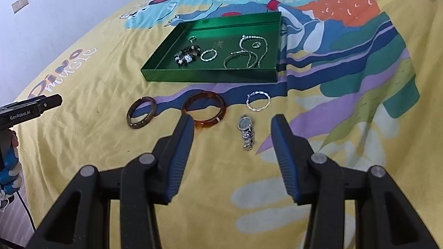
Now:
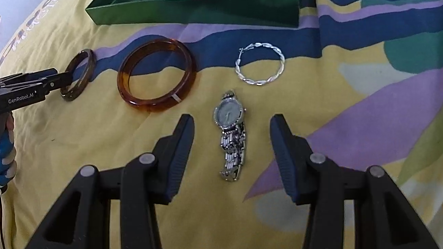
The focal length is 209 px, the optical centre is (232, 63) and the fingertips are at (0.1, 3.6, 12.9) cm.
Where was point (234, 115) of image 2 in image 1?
[247, 124]
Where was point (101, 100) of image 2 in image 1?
[169, 125]
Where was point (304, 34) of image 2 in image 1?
[279, 85]
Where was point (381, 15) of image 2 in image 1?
[322, 69]
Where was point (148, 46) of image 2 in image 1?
[196, 95]
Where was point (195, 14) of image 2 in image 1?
[220, 78]
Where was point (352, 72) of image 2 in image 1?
[302, 100]
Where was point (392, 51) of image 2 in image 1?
[325, 88]
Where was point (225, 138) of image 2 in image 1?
[244, 134]
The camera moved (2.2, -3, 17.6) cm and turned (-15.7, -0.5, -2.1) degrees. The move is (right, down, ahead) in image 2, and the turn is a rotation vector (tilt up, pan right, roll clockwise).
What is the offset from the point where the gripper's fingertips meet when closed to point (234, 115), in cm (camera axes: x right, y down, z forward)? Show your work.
Same point in image 1: (247, 124)
Lens distortion: small
Without the rotation = (247, 124) rotated by (15.7, 0.5, 2.1) degrees = (247, 66)
Parallax in y = 66 − 115 = -49 px
Pixels from centre = 66 − 63 = 3 px
Depth = (focal length × move down − pixels from centre × move ahead) / parallax = (209 × (-3) − 3 × 17.6) / (-49) = (-627 − 52.8) / (-49) = -679.8 / (-49) = 13.9 cm
Right of the camera = (x − centre x) × depth / focal length = (234 − 232) × 13.9 / 209 = 0.1 cm
Down from the camera = (y − centre y) × depth / focal length = (115 − 63) × 13.9 / 209 = 3.5 cm
From the fingertips = (right, down, depth) − fingertips = (0.1, 3.5, 13.9) − (0.1, 3.6, 12.9) = (0.0, -0.1, 1.0) cm
Between the fingers? maybe
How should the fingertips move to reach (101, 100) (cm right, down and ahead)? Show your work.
Same point in image 1: (169, 125)
Lens distortion: too large to triangulate
Estimated depth ≈ 17.7 cm
Right of the camera ≈ -13.2 cm
Down from the camera ≈ 3.8 cm
From the fingertips = (right, down, depth) − fingertips = (-13.2, 3.8, 17.7) − (0.1, 3.6, 12.9) = (-13.3, 0.2, 4.8) cm
Between the fingers? no
